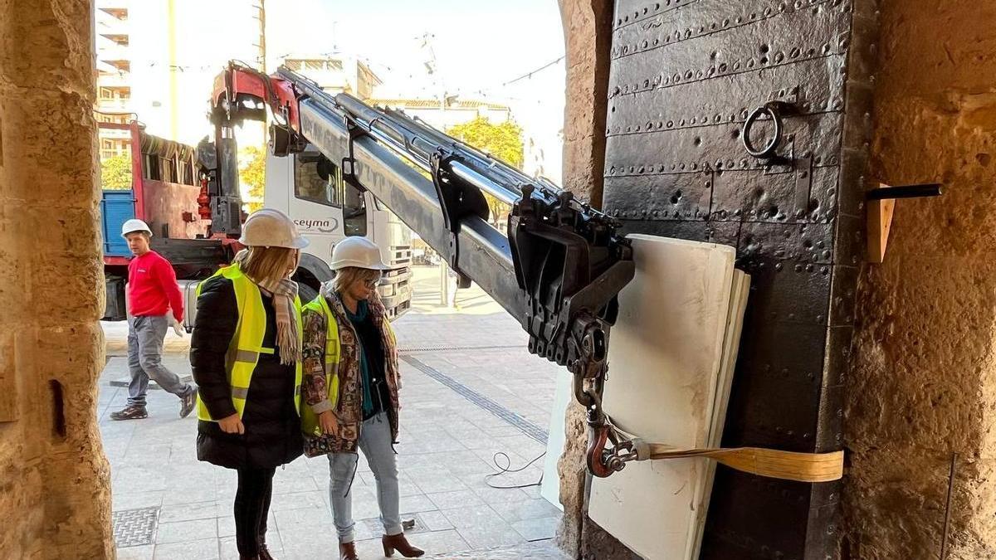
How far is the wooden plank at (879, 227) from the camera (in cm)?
207.2
